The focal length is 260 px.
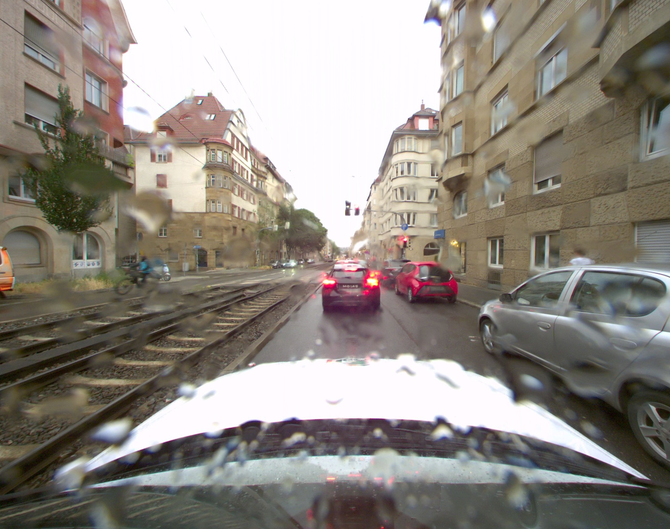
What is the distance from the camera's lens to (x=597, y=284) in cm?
277

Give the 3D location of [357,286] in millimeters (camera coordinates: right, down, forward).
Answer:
(685, 635, 7678)

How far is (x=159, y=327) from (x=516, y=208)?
41.0ft

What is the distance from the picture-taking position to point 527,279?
3.47m

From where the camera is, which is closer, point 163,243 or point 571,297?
point 571,297

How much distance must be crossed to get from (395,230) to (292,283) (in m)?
21.0

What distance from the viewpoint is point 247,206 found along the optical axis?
143 feet

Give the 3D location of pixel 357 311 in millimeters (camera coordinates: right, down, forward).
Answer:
(679, 1330, 7584)

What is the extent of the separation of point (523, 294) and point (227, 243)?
1460 inches

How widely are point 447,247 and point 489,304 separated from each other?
13993mm

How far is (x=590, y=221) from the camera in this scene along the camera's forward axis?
698cm

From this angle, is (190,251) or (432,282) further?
(190,251)

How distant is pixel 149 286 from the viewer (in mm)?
12608

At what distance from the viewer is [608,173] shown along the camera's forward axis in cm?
646

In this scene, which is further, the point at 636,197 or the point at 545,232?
the point at 545,232

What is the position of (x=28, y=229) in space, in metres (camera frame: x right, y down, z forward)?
(-15.89, -1.80, 14.16)

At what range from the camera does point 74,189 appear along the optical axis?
38.5ft

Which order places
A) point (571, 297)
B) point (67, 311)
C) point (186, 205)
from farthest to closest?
point (186, 205), point (67, 311), point (571, 297)

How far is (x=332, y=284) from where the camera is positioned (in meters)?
7.77

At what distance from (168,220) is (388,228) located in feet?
102

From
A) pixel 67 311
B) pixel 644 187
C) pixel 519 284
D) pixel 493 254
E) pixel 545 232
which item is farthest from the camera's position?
pixel 493 254

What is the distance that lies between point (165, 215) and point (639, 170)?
4173cm

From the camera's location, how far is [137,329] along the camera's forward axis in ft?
19.1
